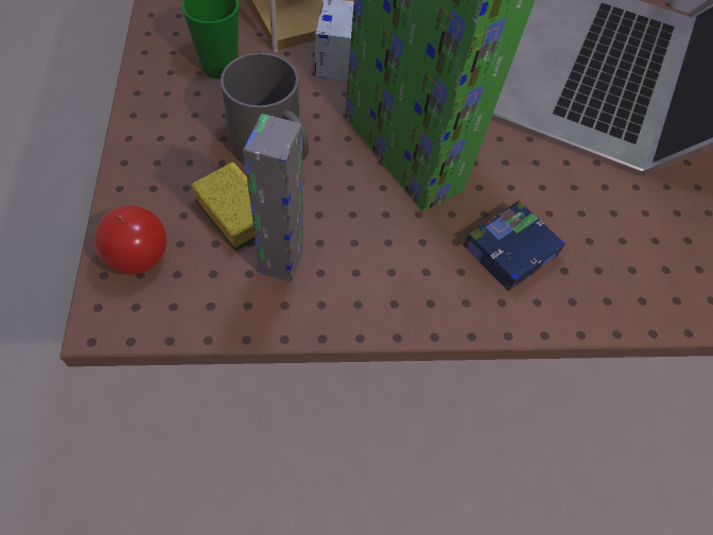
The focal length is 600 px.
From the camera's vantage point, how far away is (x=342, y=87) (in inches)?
32.26

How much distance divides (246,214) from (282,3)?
1.283 feet

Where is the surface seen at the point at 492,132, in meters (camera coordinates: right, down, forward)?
(0.179, -0.178, 0.797)

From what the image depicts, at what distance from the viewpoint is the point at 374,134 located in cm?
74.1

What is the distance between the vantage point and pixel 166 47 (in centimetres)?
83.6

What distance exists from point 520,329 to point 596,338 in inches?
3.23

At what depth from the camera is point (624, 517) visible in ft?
4.468

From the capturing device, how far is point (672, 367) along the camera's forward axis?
61.27 inches

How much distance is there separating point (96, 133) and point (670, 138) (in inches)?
63.22

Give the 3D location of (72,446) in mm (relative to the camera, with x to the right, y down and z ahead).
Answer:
(-649, 409, 1343)

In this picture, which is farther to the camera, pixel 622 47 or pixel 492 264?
pixel 622 47

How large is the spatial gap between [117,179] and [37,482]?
0.924 m

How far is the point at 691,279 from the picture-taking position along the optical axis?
0.702 meters

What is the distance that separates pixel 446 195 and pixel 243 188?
0.790 feet

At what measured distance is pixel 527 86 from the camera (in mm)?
827

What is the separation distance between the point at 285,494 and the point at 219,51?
3.165 ft

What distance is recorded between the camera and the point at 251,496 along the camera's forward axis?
1321 mm

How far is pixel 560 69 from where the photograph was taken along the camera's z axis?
84.9cm

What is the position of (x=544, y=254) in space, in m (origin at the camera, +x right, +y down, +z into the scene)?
(0.208, -0.015, 0.672)
